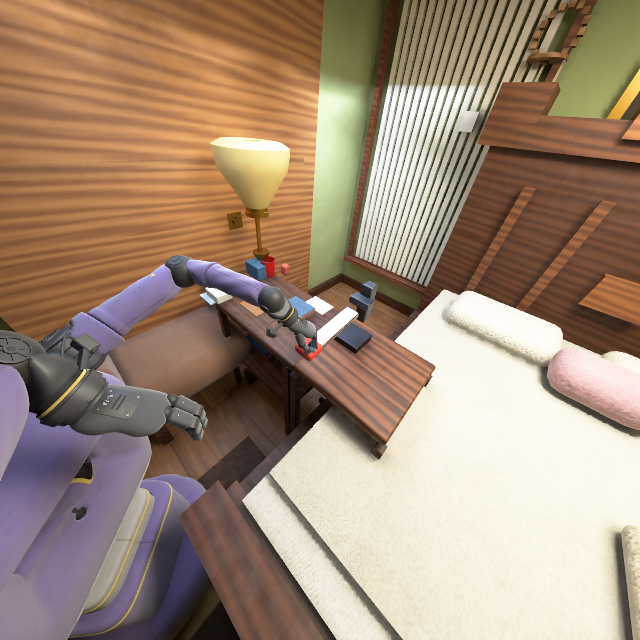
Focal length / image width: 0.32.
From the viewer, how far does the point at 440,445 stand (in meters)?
0.854

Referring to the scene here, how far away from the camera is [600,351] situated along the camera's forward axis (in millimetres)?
1345

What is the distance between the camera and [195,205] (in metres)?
1.260

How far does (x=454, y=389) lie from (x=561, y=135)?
1286 millimetres

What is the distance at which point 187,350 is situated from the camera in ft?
4.288

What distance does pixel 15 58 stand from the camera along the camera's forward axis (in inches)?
27.59

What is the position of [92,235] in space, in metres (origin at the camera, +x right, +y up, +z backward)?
(-1.003, 0.372, -1.015)

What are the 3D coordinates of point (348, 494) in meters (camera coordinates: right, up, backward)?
(0.089, -0.544, -0.718)

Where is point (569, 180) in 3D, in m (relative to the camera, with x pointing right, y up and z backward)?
(1.239, 0.693, -1.144)

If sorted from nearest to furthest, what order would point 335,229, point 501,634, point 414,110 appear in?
point 501,634 < point 414,110 < point 335,229

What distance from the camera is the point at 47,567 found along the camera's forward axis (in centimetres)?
39.7

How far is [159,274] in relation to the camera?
0.612m

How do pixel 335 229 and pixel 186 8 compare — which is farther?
pixel 335 229

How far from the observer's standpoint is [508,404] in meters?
1.012

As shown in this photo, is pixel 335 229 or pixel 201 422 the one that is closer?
pixel 201 422

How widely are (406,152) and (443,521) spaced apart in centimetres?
232.4

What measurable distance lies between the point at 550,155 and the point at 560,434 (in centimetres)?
131.2

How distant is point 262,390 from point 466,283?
1.672 metres

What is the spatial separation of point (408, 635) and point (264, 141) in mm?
1729

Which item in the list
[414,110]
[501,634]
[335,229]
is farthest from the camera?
[335,229]

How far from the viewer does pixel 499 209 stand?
136.6 centimetres

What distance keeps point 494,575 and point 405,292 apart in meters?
2.122

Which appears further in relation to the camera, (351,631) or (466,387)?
(466,387)
